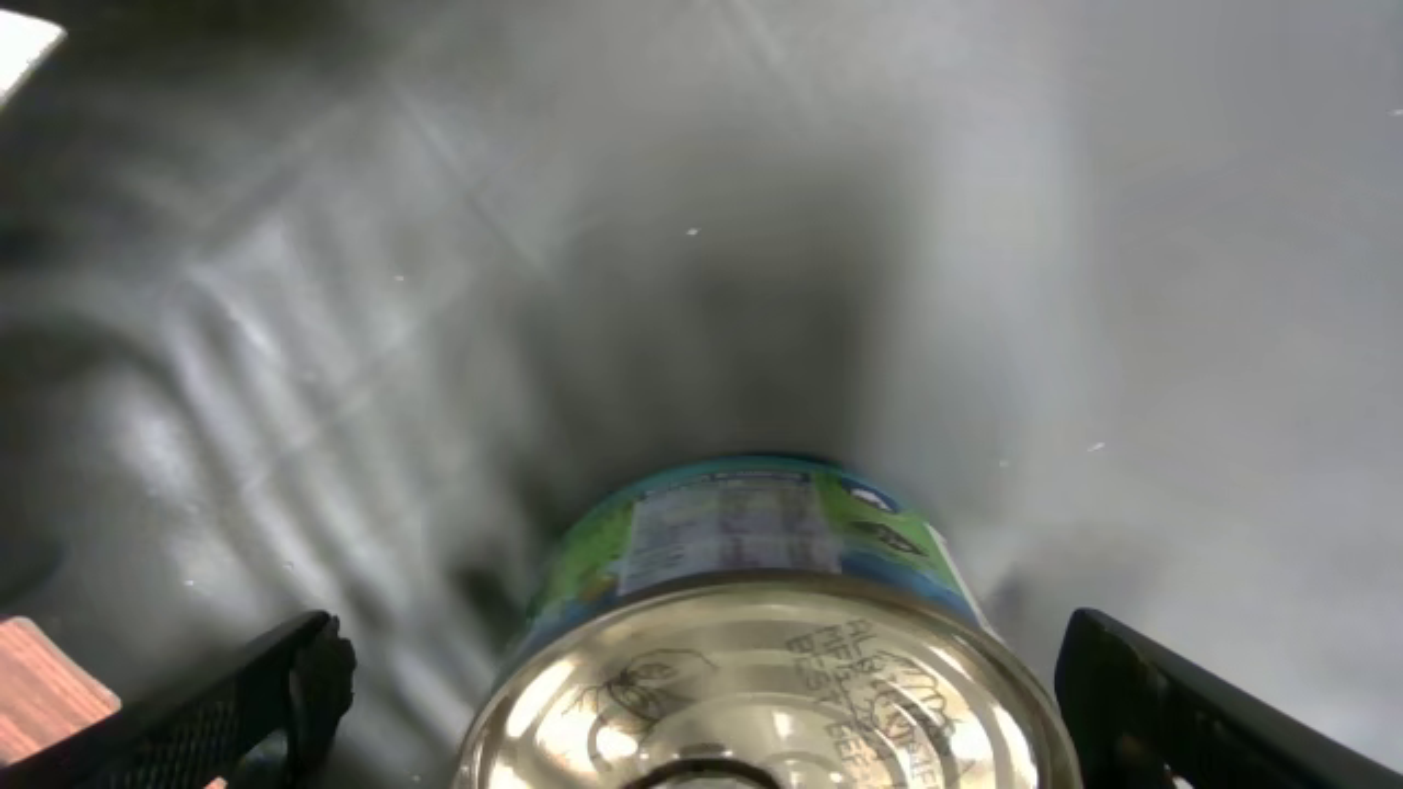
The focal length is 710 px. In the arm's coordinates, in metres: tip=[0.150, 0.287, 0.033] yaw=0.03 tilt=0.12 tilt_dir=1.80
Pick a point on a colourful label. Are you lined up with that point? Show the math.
Colourful label: at (737, 513)
Spot straight below the gripper: (695, 647)
Offset right in the image ≈ 0.006 m
Offset up in the image ≈ 0.020 m
Image right, in the arm's axes = (cos(yaw), sin(yaw)) = (cos(0.03), sin(0.03)) = (1.000, 0.030)
Image up, in the arm's axes = (-sin(yaw), cos(yaw)) = (-0.030, 1.000)
Move = offset right × image right + offset up × image up = 0.006 × (1.000, 0.030) + 0.020 × (-0.030, 1.000) = (0.005, 0.020) m
Goal = tip + move = (0.150, 0.287) + (0.005, 0.020) = (0.155, 0.307) m
Distance to move = √(0.005² + 0.020²) = 0.021 m
Lined up (within 0.02 m)? 0.021 ≥ 0.02, so no
